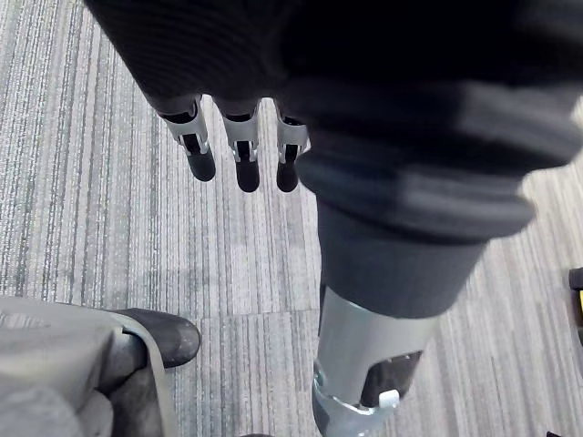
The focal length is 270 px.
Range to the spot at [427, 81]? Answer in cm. approximately 4.8 cm
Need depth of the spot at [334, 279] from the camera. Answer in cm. approximately 7.4 cm
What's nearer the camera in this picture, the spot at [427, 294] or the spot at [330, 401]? the spot at [427, 294]
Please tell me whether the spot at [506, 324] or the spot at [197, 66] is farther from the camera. the spot at [506, 324]
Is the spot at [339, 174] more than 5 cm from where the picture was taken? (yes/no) yes
